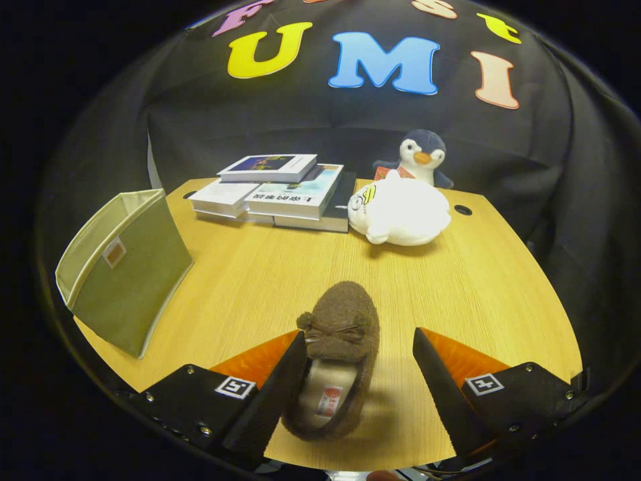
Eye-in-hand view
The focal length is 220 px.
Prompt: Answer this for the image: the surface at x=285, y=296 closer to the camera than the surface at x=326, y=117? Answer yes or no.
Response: yes

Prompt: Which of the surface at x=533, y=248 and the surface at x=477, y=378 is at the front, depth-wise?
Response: the surface at x=477, y=378

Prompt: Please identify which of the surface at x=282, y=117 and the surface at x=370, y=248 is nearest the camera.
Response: the surface at x=370, y=248

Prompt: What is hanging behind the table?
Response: Dark cloth with colorful letters

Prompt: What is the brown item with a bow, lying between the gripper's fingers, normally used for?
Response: It is a shoe, worn to cover and protect a foot.

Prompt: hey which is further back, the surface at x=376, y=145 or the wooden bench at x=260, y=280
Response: the surface at x=376, y=145

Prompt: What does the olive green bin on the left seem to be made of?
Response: It seems to be made of fabric.

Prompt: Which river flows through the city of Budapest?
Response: The Danube

